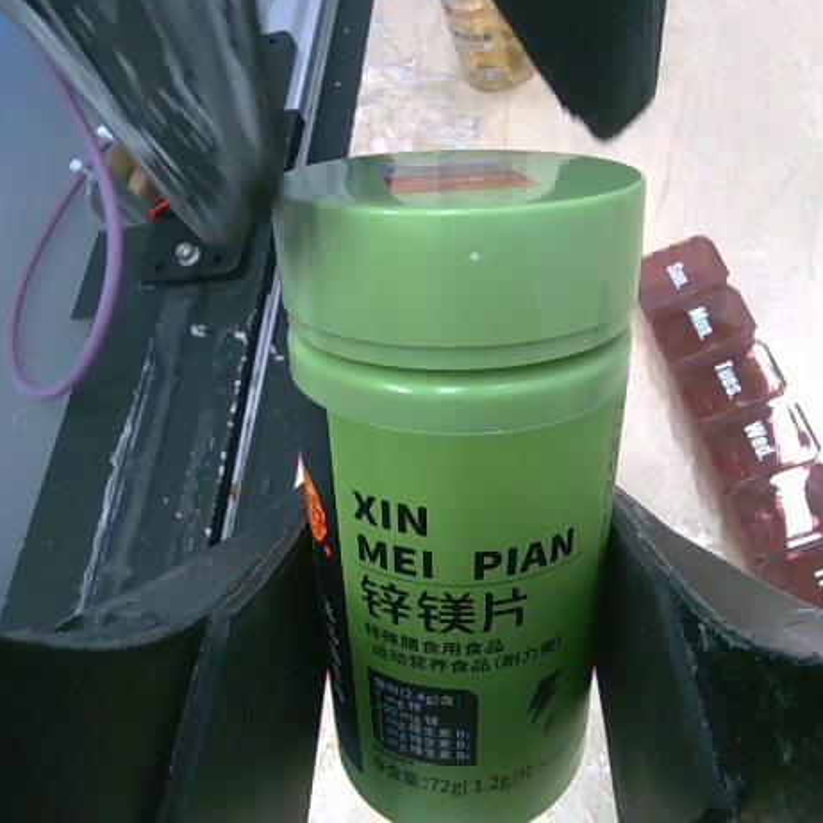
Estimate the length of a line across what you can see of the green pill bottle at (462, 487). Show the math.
Actual size ≈ 4.4 cm
Opposite edges: (306, 487), (613, 487)
Size in pixels = 613 - 306 = 307 px
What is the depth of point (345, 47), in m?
0.48
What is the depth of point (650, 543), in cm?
10.3
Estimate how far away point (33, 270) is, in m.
0.46
